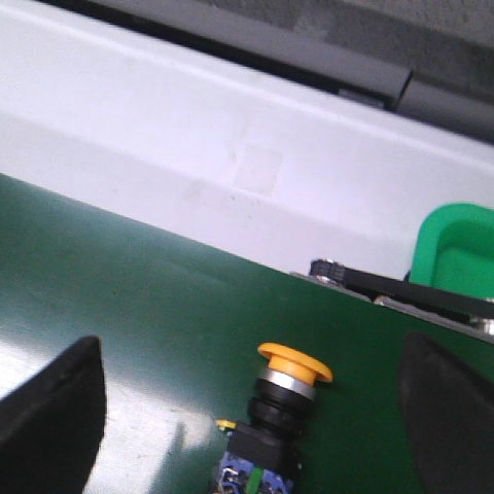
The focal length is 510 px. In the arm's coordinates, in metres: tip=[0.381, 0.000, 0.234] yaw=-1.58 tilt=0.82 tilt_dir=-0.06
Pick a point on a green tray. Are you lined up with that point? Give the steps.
Green tray: at (475, 251)
Going straight down, the gripper lands at: (247, 432)
Error right in the image ≈ 0.168 m
Error up in the image ≈ 0.129 m
Image right, in the arm's axes = (cos(yaw), sin(yaw)) = (cos(-1.58), sin(-1.58)) = (-0.009, -1.000)
Image up, in the arm's axes = (-sin(yaw), cos(yaw)) = (1.000, -0.009)
Move = error right × image right + error up × image up = 0.168 × (-0.009, -1.000) + 0.129 × (1.000, -0.009) = (0.127, -0.169) m
Target = tip + move = (0.381, 0.000) + (0.127, -0.169) = (0.508, -0.169) m
Distance to move = √(0.127² + (-0.169)²) = 0.211 m
Lined up (within 0.02 m)? 0.211 ≥ 0.02, so no
